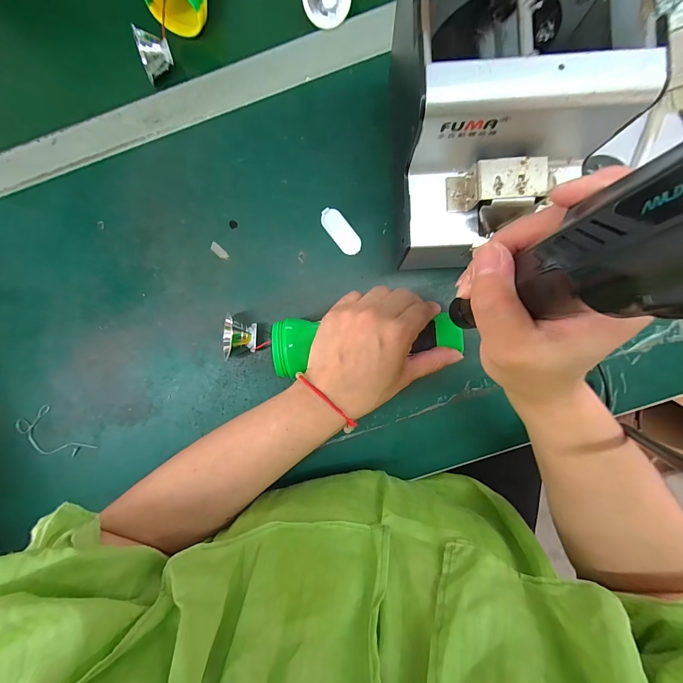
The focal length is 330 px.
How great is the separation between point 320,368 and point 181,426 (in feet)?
0.585

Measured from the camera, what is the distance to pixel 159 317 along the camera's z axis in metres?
0.336

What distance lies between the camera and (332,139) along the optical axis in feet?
1.078

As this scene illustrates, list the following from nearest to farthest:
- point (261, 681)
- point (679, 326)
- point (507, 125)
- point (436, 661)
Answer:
point (261, 681) → point (436, 661) → point (507, 125) → point (679, 326)

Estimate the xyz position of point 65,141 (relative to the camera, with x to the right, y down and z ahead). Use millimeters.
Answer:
(-286, -206, 346)

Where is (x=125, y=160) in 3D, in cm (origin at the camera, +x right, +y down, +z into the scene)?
(-22.2, -18.7, 34.5)

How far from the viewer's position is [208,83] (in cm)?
34.3

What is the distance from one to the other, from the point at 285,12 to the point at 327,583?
0.535m

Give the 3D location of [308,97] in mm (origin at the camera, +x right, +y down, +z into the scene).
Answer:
(-33, -241, 332)

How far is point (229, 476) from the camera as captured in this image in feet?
0.812

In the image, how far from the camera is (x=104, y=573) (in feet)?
0.623

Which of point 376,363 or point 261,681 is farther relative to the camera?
point 376,363

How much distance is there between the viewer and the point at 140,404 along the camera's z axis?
338mm

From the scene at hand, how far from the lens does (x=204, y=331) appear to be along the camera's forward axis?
334 mm

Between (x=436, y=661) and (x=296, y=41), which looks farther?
(x=296, y=41)

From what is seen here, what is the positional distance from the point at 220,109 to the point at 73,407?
341 millimetres

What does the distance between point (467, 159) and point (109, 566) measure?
34.6cm

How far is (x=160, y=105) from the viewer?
1.118 feet

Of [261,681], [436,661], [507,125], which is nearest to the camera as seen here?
[261,681]

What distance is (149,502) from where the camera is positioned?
24.9 centimetres

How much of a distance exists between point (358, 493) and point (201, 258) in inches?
10.39

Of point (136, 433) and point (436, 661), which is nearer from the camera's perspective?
point (436, 661)

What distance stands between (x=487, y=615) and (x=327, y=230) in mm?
309
